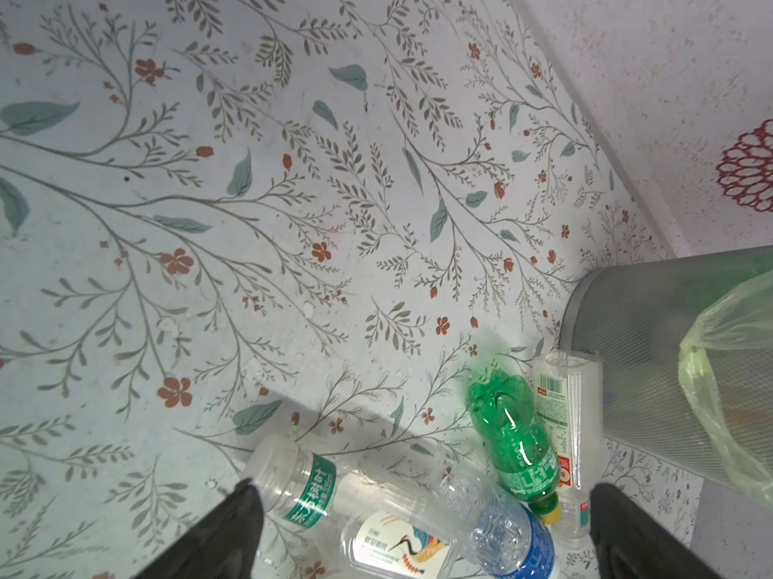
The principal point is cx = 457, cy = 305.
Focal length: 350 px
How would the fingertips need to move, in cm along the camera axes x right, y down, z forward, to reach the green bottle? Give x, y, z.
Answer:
6.2, 2.6, 21.7
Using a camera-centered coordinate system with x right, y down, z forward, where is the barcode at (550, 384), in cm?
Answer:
12.4, 7.6, 35.7
